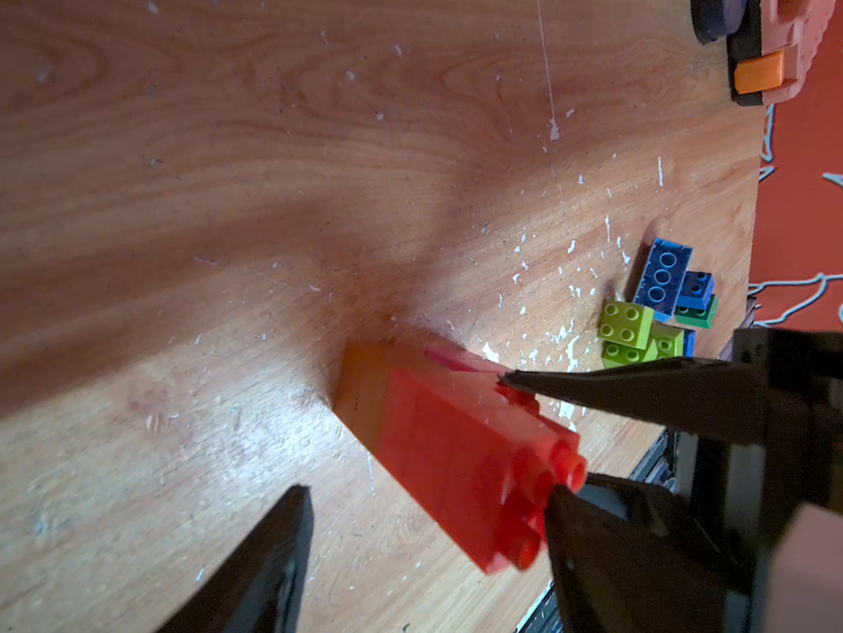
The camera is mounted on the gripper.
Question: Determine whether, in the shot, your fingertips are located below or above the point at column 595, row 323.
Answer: Below

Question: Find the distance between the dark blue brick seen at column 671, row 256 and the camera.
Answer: 32.5 centimetres

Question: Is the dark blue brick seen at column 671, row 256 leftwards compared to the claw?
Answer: No

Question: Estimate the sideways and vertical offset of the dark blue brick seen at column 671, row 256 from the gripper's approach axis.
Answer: Right by 21.8 centimetres and down by 2.9 centimetres

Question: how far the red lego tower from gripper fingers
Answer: 2.0 centimetres

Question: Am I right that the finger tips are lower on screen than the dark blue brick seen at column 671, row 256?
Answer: Yes

